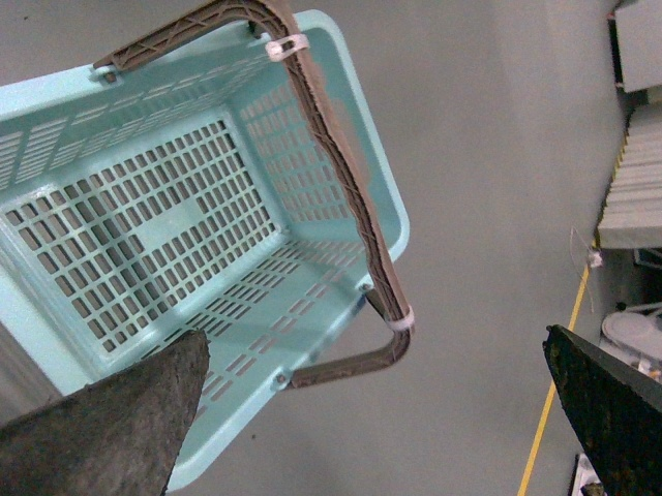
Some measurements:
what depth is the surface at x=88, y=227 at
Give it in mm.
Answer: 434 millimetres.
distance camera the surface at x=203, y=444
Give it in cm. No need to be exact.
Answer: About 31 centimetres.
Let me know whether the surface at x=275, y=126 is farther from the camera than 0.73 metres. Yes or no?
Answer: no
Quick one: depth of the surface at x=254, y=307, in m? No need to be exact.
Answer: 0.48 metres.
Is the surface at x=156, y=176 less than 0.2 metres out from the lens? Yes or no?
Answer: no
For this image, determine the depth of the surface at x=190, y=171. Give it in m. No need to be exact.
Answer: Estimated at 0.51 metres.
